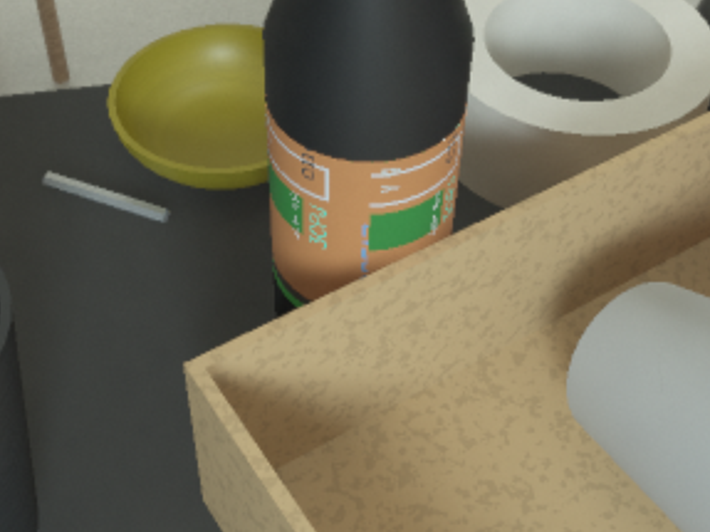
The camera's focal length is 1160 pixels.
closer: the bottle at (367, 6) or the bowl at (196, 107):
the bottle
lens-to-point (671, 233) distance:
43.9 centimeters
sensor-to-point (332, 389) distance:
37.4 centimeters
point (134, 189) camera depth:
47.6 centimeters
point (585, 65) observed depth:
52.5 centimeters
point (572, 273) camera range:
41.5 centimeters
point (25, 82) camera depth:
188.4 centimeters
